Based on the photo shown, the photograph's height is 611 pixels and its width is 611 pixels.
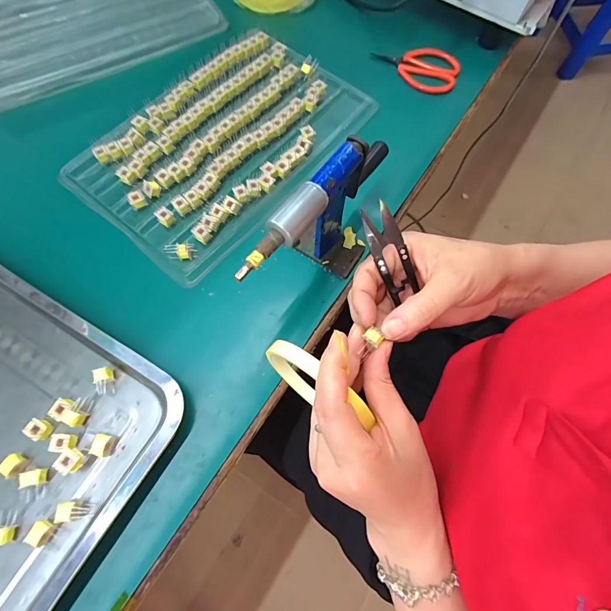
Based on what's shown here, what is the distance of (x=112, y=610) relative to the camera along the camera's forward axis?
0.268m

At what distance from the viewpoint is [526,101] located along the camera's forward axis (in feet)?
4.984

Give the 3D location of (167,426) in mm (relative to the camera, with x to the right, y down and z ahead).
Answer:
(-113, 99, 293)

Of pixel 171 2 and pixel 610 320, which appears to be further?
pixel 171 2

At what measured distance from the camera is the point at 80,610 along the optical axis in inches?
10.44

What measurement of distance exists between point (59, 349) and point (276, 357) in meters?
0.217

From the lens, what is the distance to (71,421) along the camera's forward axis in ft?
0.973

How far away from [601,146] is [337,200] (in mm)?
1766

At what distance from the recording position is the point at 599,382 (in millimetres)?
187

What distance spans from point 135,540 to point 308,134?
0.427 metres

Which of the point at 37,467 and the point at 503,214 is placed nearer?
the point at 37,467

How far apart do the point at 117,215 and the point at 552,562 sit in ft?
1.430

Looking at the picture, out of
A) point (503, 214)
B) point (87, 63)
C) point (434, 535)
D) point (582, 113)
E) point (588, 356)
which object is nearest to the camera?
point (588, 356)

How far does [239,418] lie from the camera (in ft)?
1.050

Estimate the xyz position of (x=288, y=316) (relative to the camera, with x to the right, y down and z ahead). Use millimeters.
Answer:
(-17, 11, 356)

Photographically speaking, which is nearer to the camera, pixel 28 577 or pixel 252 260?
pixel 252 260

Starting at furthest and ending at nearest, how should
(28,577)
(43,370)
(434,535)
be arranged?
(43,370) → (28,577) → (434,535)

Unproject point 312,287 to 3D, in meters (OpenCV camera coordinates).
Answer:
(0.007, -0.019, 0.366)

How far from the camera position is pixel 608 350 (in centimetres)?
19.0

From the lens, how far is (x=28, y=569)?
0.887 feet

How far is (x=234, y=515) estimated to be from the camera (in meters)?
0.912

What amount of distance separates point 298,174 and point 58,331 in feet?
0.958

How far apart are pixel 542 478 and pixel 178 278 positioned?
0.328 meters
